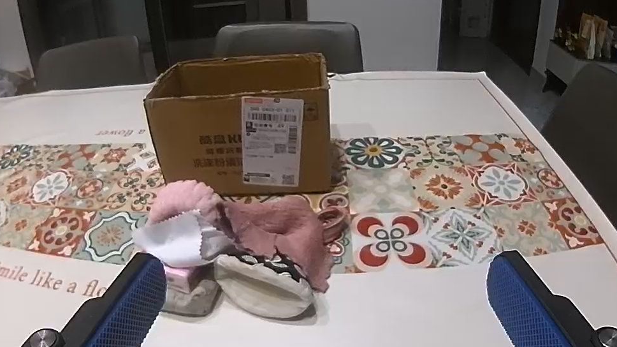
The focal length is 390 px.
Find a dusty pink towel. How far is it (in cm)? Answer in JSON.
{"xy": [282, 225], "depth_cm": 42.8}
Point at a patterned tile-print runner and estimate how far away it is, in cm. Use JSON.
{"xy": [428, 202], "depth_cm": 50.4}
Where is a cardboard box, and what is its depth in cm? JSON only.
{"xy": [197, 101], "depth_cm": 44.8}
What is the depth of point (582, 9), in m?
2.219
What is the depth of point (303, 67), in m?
0.579
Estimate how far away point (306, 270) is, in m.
0.385
